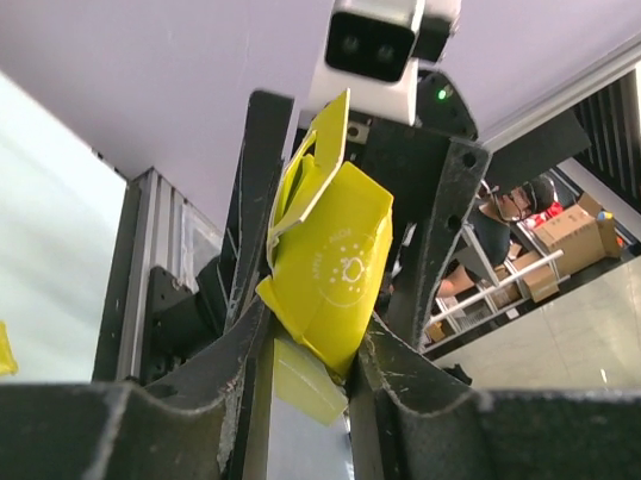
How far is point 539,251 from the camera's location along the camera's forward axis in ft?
12.725

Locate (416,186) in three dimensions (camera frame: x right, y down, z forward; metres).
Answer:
(0.051, -0.028, 0.248)

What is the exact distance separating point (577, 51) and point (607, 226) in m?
3.525

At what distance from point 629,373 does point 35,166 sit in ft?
16.298

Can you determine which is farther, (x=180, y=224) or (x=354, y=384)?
(x=180, y=224)

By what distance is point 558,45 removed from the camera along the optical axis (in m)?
0.717

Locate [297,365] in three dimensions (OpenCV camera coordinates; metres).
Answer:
(-0.006, 0.031, 0.113)

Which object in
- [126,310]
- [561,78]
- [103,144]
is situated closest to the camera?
[126,310]

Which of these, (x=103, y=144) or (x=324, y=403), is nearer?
(x=324, y=403)

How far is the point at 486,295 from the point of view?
4.068 m

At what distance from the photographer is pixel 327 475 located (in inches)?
27.40

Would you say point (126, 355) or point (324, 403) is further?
point (126, 355)

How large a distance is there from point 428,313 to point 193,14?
552mm

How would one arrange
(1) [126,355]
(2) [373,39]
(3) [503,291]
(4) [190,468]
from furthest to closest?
(3) [503,291] → (1) [126,355] → (2) [373,39] → (4) [190,468]

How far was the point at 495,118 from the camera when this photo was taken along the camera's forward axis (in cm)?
78.6

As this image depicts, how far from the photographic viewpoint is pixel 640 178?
3.731m

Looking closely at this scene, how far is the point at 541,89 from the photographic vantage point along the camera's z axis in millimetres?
766

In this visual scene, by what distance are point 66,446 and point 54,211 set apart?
523 millimetres

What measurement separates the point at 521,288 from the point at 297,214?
428.0cm

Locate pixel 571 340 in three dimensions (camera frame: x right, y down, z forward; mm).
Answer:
(2220, 886, 4096)

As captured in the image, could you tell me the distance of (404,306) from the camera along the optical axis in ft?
0.709

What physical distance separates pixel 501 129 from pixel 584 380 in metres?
4.288

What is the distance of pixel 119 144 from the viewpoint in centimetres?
70.0
